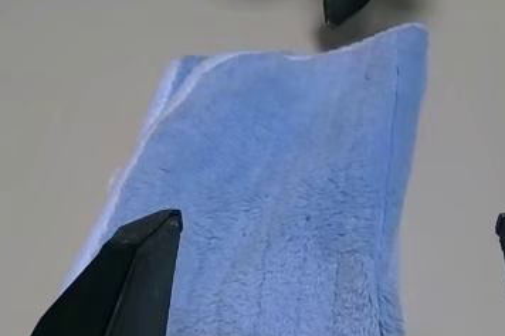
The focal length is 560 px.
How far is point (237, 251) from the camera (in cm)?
23.6
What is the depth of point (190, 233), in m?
0.25
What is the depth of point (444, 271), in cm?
22.9
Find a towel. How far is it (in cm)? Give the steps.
Position in the image: (278, 150)
Edge pixels: (113, 180), (402, 204)
Span in pixels = √((402 - 113)² + (204 - 180)²) = 290 px
Physical span ≈ 13.8 cm
Depth = focal length · physical span / span in pixels = 560 · 13.8 / 290 = 26.6 cm
